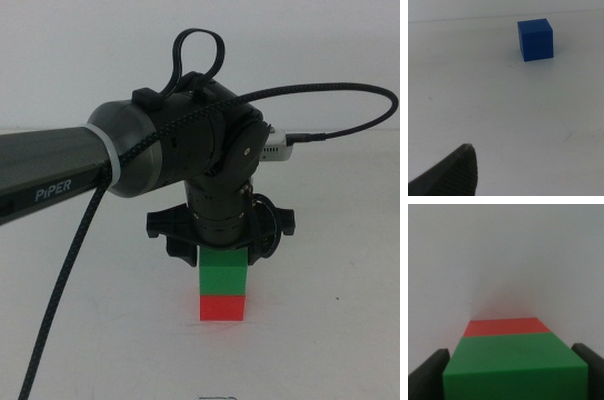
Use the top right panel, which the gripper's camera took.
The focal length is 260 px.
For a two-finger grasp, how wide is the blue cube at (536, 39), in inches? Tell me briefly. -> To fit around the blue cube at (536, 39), the fingers should spread 2.1in.
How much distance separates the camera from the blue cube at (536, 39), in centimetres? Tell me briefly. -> Measured from the camera, the blue cube at (536, 39) is 42.5cm away.
